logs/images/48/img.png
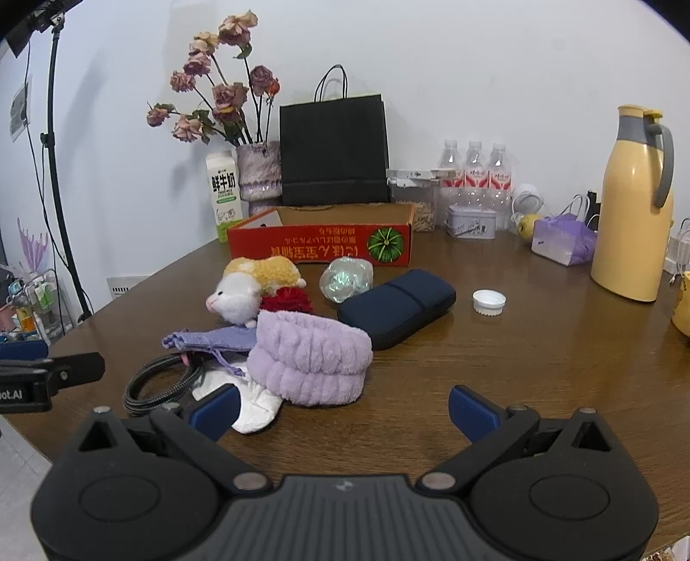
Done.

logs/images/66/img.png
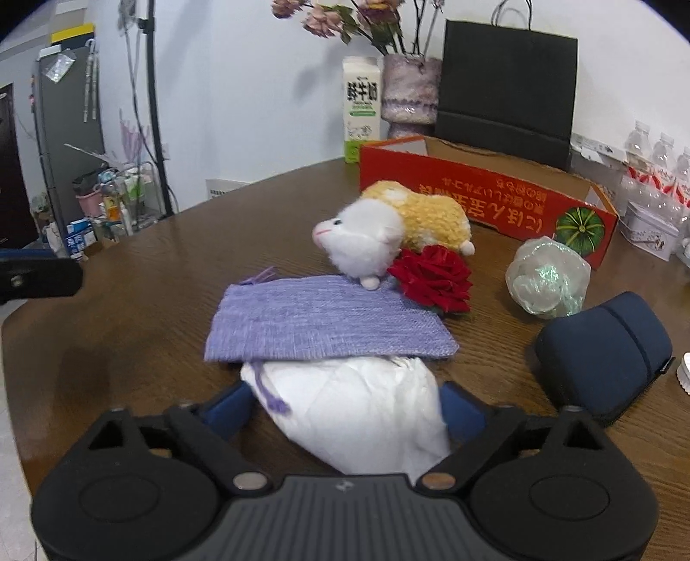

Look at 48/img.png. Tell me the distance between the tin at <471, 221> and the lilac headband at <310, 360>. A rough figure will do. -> 57 centimetres
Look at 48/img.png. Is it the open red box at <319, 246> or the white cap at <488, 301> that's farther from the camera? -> the open red box
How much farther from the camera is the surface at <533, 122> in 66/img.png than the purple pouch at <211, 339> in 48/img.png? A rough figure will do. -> 13 centimetres
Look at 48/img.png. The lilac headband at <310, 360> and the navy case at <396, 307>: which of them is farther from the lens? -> the navy case
